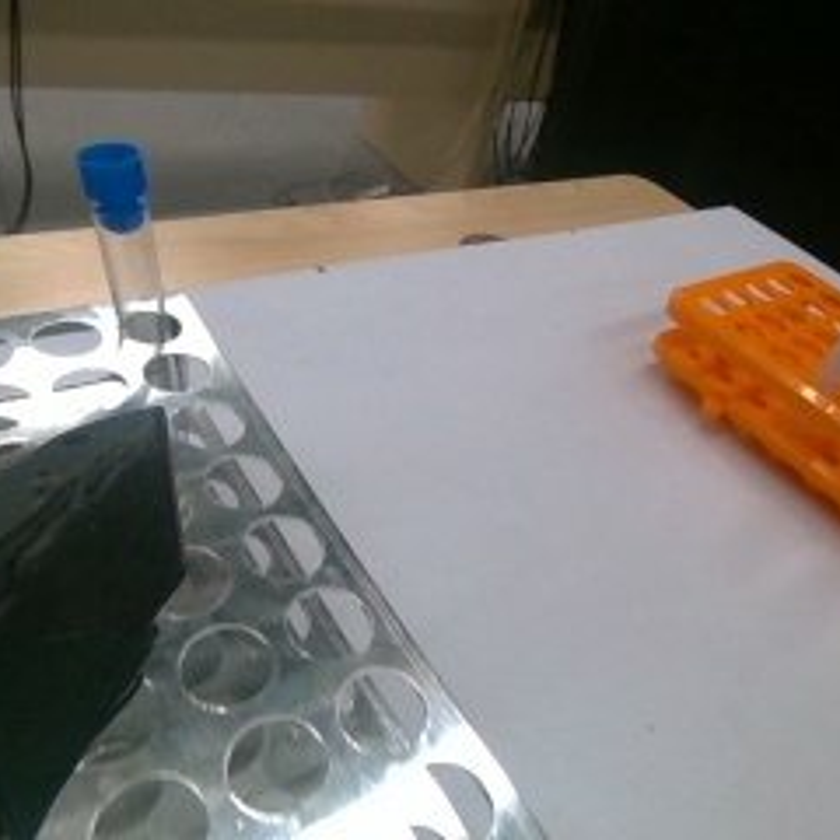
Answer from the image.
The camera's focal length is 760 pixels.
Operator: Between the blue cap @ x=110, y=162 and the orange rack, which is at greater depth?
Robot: The orange rack.
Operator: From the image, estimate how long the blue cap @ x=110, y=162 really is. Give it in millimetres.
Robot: Around 21 mm.
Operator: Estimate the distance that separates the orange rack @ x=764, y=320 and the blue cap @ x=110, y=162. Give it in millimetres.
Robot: Around 320 mm.
